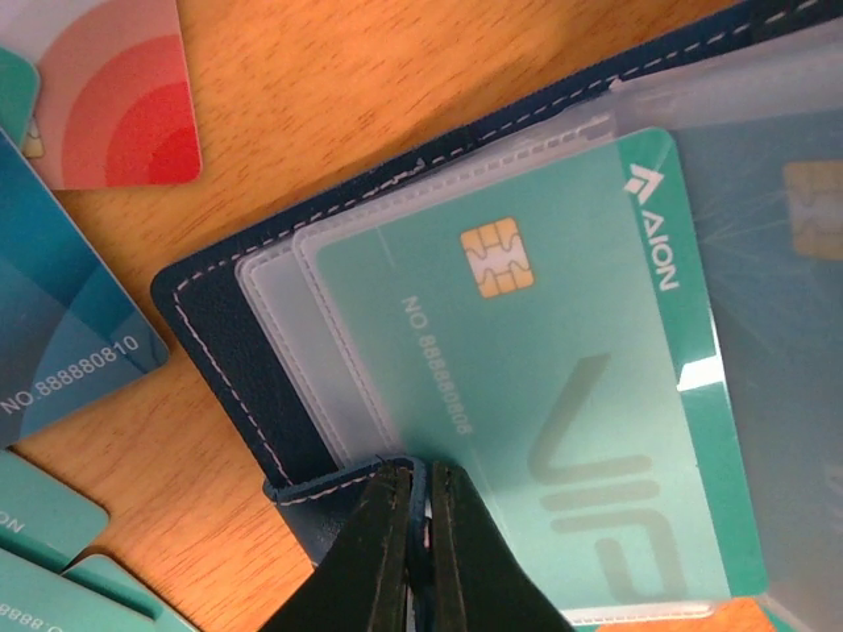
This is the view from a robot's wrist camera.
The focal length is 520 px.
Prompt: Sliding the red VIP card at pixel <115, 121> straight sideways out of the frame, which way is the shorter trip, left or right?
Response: Left.

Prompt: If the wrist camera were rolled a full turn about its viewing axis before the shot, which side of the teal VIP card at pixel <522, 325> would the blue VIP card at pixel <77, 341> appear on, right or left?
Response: Left.

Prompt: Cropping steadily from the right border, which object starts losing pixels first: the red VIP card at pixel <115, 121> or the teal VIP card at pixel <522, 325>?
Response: The teal VIP card.

